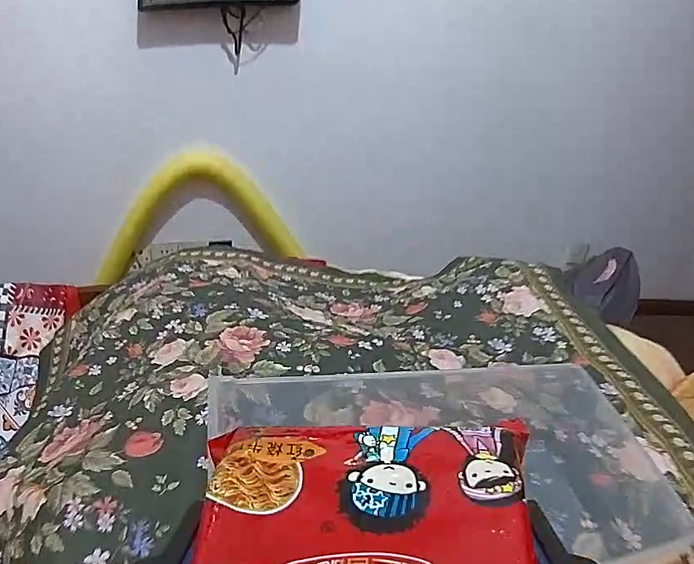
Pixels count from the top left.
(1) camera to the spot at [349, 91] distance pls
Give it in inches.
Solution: 51.7in
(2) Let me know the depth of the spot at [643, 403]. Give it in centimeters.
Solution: 41.9cm
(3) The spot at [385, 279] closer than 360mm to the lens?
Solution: no
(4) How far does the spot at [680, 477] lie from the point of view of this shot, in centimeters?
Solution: 32.6cm
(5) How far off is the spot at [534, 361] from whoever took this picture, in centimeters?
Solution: 50.0cm
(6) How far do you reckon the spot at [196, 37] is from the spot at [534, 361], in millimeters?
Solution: 1141mm
